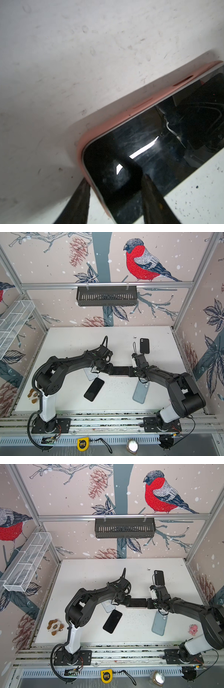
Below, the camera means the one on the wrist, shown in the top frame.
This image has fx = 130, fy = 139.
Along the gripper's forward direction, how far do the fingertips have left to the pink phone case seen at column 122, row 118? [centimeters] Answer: 1.1
